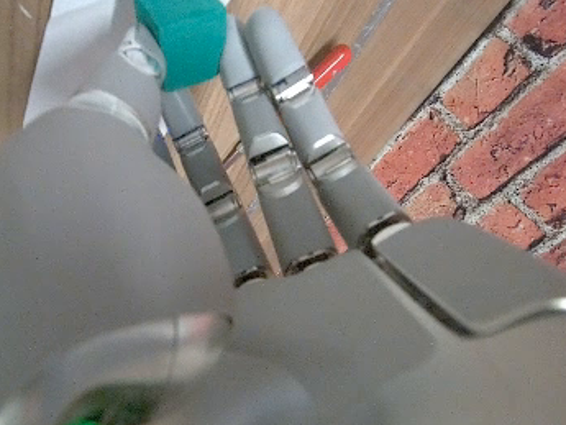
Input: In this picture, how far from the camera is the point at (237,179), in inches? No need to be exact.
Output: About 13 inches
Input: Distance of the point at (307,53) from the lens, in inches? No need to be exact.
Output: About 10 inches
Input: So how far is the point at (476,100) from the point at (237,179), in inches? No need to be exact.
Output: About 14 inches
